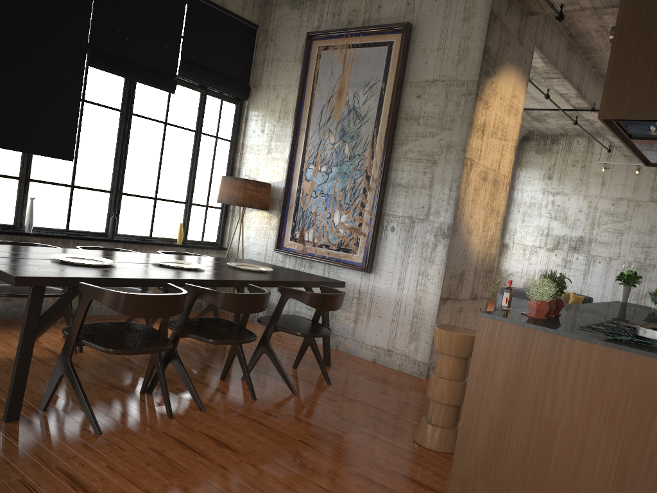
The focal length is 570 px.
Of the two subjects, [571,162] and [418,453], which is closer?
[418,453]

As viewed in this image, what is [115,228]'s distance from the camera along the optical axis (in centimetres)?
731

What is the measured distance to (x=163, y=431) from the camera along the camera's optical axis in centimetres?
409

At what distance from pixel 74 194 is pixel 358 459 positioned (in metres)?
4.90

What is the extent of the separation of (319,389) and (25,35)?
4.91 metres

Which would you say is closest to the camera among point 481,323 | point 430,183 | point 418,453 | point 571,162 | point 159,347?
point 481,323

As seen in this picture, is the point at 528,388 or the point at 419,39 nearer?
the point at 528,388

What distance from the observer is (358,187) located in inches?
290

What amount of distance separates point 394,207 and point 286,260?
190cm

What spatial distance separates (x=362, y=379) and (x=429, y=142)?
9.55 feet

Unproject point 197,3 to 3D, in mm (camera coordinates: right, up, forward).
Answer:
(-1784, 3552, 7733)

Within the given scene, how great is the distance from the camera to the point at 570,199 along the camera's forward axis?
649 inches

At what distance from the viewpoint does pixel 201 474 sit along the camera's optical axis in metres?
3.55

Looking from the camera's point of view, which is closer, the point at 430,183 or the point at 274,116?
the point at 430,183

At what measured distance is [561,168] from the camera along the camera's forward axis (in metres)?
16.7

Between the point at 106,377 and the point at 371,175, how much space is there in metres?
3.97

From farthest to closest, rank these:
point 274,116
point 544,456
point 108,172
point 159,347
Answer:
point 274,116 > point 108,172 > point 159,347 > point 544,456

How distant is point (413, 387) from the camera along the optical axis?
6317 millimetres

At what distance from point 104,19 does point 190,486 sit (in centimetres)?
574

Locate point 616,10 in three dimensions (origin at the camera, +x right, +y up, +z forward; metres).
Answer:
(4.11, 3.63, 8.13)

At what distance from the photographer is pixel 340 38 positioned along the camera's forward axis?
763 centimetres

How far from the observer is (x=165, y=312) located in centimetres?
405

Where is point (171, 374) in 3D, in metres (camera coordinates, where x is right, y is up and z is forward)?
(-1.49, -1.04, 5.42)
